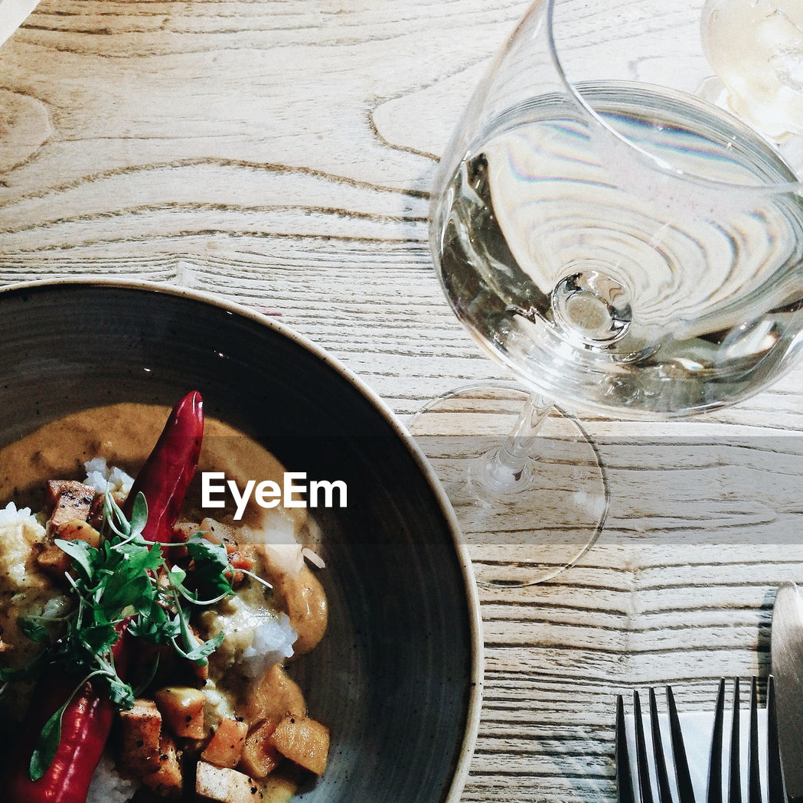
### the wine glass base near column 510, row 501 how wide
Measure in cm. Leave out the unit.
8

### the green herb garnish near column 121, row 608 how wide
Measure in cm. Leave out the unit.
6

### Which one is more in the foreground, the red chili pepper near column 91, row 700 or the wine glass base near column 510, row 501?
red chili pepper

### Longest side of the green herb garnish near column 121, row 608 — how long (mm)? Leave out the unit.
90

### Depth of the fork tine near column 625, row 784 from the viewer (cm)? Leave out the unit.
42

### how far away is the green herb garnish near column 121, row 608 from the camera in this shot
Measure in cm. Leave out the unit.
40

